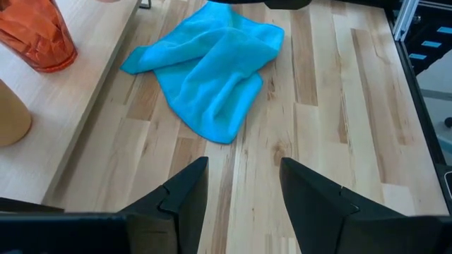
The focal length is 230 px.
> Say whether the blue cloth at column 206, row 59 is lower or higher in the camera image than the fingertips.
Higher
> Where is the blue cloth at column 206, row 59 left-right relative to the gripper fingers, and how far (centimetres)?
Left 4.5 centimetres
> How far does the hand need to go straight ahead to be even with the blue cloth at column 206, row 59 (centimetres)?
~29.0 centimetres
